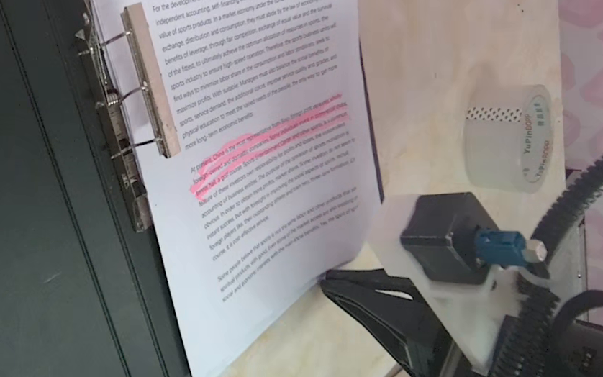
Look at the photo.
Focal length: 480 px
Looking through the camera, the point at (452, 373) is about 29.6 cm away.
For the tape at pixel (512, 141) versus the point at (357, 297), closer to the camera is the point at (357, 297).
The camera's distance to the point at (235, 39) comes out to 28.2 cm.
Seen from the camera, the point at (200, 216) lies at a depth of 27.3 cm.
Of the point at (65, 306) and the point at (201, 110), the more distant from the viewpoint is the point at (201, 110).
